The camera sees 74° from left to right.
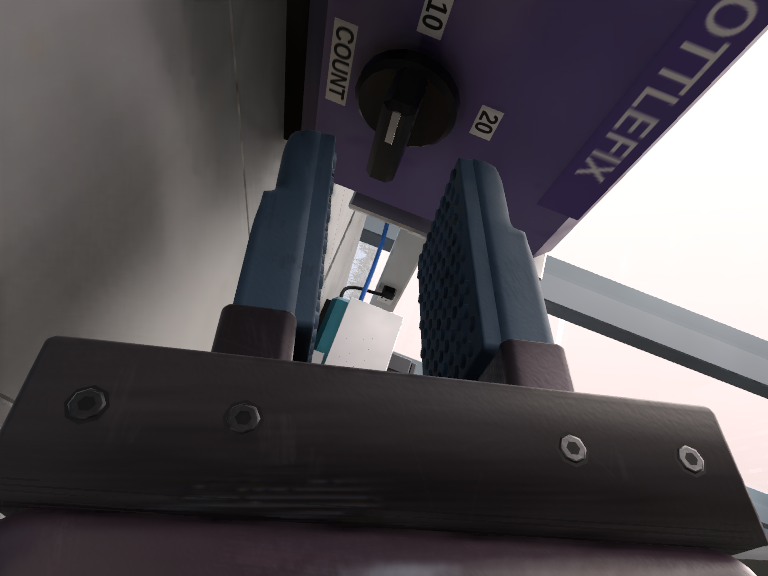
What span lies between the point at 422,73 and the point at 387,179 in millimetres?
32

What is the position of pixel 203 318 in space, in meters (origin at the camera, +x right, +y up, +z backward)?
(-0.069, -0.012, -0.193)

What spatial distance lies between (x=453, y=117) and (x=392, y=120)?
0.082 ft

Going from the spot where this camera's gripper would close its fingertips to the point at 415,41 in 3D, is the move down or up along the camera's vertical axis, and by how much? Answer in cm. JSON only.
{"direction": "up", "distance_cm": 4.7}

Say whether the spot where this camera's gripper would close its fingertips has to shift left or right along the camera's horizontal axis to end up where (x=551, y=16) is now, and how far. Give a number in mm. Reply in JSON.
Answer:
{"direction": "right", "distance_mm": 41}

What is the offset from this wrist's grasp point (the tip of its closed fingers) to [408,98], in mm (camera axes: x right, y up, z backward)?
(7, 28, -2)

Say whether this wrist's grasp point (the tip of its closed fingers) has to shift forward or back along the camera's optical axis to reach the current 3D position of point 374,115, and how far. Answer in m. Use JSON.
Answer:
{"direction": "forward", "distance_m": 0.027}

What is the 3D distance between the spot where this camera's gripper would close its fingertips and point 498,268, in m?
0.044

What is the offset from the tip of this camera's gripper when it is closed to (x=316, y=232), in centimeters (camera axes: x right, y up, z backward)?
(-1.2, -1.1, 3.7)

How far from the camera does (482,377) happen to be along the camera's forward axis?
0.091 metres

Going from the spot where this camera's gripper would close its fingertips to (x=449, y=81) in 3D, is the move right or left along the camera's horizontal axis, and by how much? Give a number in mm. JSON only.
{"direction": "right", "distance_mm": 19}

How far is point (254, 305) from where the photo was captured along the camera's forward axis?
0.262 feet

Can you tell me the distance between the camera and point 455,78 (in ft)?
0.482

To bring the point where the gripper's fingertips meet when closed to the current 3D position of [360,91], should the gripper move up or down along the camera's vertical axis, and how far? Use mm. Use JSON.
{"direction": "up", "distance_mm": 37}

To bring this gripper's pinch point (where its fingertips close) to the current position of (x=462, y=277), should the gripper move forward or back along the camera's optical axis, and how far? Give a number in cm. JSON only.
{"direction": "back", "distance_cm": 2.9}

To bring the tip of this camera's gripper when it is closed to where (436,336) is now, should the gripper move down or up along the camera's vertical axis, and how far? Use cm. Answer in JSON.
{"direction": "down", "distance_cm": 3.2}

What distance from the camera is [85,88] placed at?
8.2cm

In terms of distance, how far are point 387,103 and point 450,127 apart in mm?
29

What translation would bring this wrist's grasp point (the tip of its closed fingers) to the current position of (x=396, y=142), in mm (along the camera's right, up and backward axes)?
(4, 19, -11)

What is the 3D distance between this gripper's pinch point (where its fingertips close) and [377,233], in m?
1.342
